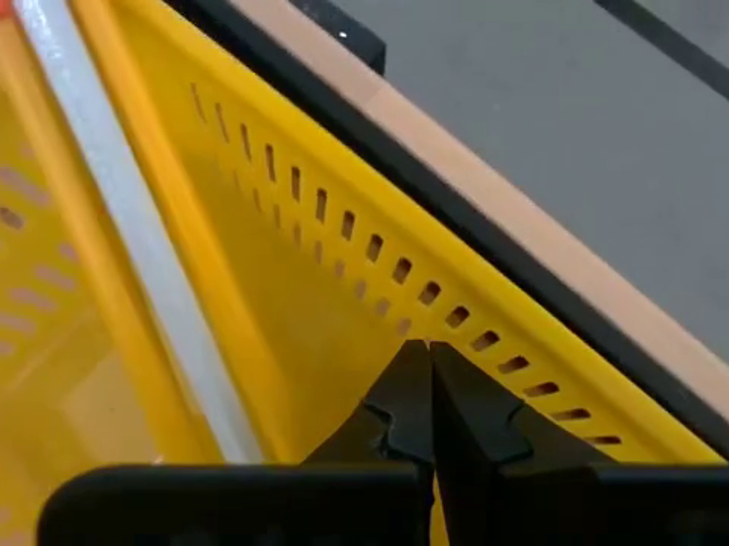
i need the depth for the spot at x=611, y=31
Its depth is about 113 cm.

Give me the depth of the spot at x=453, y=126.
106 cm.

what depth is the spot at x=183, y=364 at
It's 9 cm away.

What's the camera-distance offset of the spot at x=665, y=97 beyond the spot at x=283, y=219?
Close to 95 cm.

Estimate the real-world distance between the spot at x=632, y=97 and the spot at x=453, y=126.
My estimate is 42 cm.

How far away from the viewer does the spot at x=641, y=179 sit?
Its depth is about 103 cm.

